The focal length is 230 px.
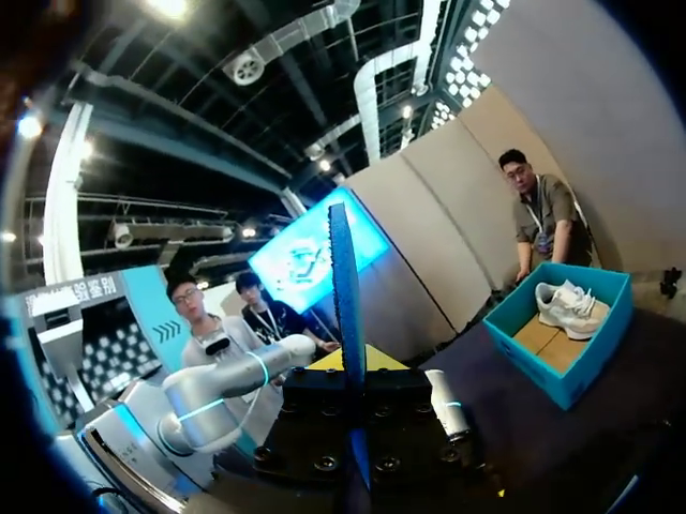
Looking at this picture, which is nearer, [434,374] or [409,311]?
[434,374]

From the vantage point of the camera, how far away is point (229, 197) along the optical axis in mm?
5166

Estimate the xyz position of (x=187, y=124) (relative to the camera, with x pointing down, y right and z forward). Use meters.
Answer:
(-2.573, -3.172, 2.664)

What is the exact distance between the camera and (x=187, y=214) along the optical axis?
422.2cm

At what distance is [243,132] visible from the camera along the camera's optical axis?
12.654ft

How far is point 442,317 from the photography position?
75.26 inches

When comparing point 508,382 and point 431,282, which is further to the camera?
point 431,282

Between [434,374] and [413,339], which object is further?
[413,339]

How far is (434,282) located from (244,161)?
5.08 m

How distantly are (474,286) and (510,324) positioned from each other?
152.3 centimetres

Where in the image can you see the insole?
[347, 312]

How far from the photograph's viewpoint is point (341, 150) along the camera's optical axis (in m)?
6.04

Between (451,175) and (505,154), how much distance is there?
0.90 meters

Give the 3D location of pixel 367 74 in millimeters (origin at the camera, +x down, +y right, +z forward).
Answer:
(-3915, 184, 3456)

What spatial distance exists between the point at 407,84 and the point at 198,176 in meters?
5.76

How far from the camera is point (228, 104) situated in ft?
9.87

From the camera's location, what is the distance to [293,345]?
63.2cm

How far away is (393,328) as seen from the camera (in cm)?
201.8
